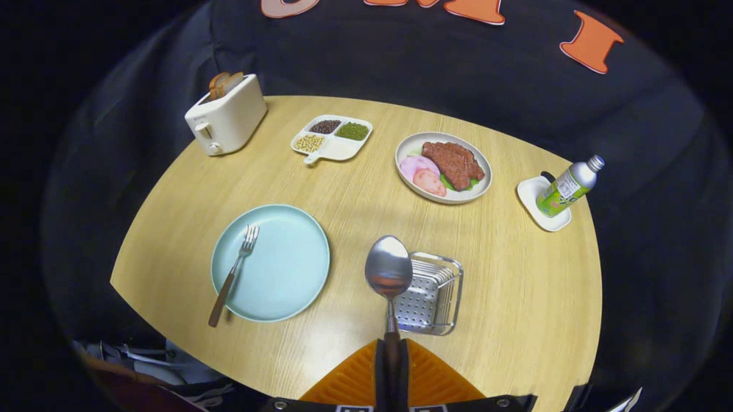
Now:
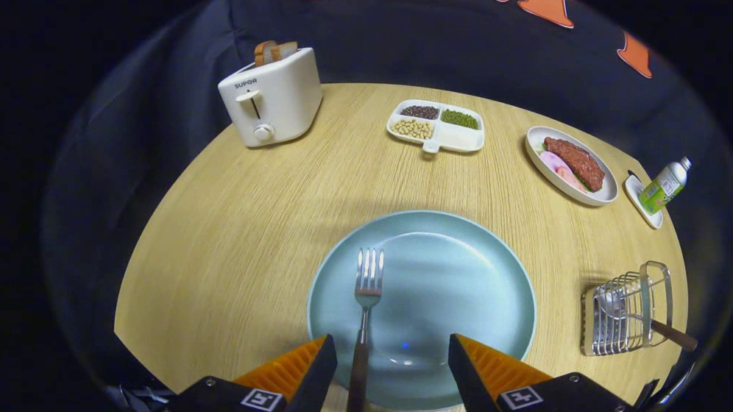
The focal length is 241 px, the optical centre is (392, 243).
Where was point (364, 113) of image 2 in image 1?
[288, 128]
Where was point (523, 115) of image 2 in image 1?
[430, 120]
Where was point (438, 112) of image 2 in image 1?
[338, 126]
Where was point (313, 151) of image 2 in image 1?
[244, 160]
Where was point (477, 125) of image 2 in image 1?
[364, 136]
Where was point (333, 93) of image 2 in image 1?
[278, 106]
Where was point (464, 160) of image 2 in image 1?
[338, 166]
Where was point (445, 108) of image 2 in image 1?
[347, 121]
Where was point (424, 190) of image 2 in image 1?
[297, 191]
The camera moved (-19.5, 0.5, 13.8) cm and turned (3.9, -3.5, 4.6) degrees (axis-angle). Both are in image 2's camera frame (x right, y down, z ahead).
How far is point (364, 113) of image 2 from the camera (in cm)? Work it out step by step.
Match in image 1: (288, 128)
Lens distortion: too large to triangulate
Depth by eye ≈ 38.3 cm
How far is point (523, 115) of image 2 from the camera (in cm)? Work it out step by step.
Match in image 1: (430, 120)
Lens distortion: too large to triangulate
Depth by eye ≈ 41.4 cm
